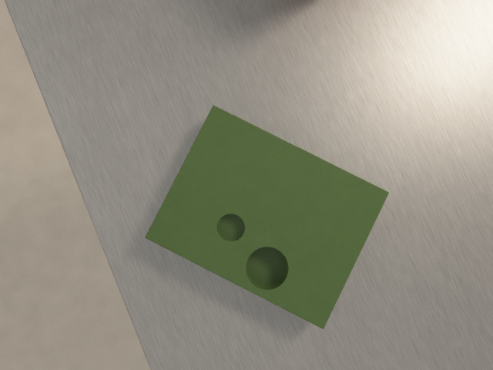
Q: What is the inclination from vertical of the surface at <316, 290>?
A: 90 degrees
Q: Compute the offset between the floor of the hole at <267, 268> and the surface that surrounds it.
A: 0.6 inches
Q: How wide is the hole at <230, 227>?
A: 0.9 inches
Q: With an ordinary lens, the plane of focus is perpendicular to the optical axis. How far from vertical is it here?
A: 87 degrees
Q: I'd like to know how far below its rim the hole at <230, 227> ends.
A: 0.3 inches
